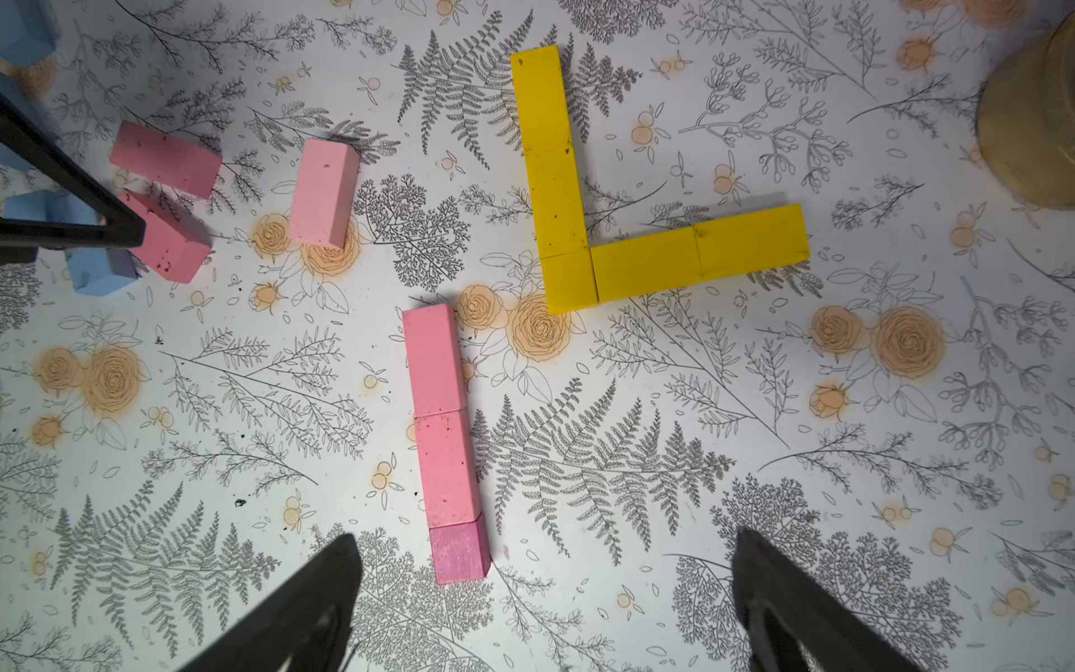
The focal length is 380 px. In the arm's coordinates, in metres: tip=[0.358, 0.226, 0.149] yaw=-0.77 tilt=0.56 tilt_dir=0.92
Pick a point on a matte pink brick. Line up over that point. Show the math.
Matte pink brick: pixel (461, 542)
Going straight down, the gripper lands at: (562, 450)
Gap right in the picture ≈ -0.057 m
Gap up in the picture ≈ -0.047 m
Picture right, in the arm's axes = (cos(yaw), sin(yaw)) = (cos(-0.77), sin(-0.77)) = (0.718, -0.696)
Picture up, in the arm's axes = (-sin(yaw), cos(yaw)) = (0.696, 0.718)
Move = gap right * picture right + gap up * picture up = -0.057 * (0.718, -0.696) + (-0.047) * (0.696, 0.718) = (-0.074, 0.006) m
New position = tip + move = (0.358, 0.226) + (-0.074, 0.006) = (0.284, 0.232) m
Length of the move = sqrt((-0.074)^2 + 0.006^2) = 0.074 m
Already lined up (within 0.02 m)? 0.074 >= 0.02, so no
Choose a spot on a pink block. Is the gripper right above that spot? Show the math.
Pink block: pixel (154, 155)
Going straight down, the gripper lands at: (562, 450)
Gap right in the picture ≈ -0.267 m
Gap up in the picture ≈ 0.175 m
Picture right, in the arm's axes = (cos(yaw), sin(yaw)) = (cos(-0.77), sin(-0.77)) = (0.718, -0.696)
Picture up, in the arm's axes = (-sin(yaw), cos(yaw)) = (0.696, 0.718)
Move = gap right * picture right + gap up * picture up = -0.267 * (0.718, -0.696) + 0.175 * (0.696, 0.718) = (-0.070, 0.311) m
New position = tip + move = (0.358, 0.226) + (-0.070, 0.311) = (0.288, 0.537) m
Length of the move = sqrt((-0.070)^2 + 0.311^2) = 0.319 m
Lined up (within 0.02 m)? 0.319 >= 0.02, so no
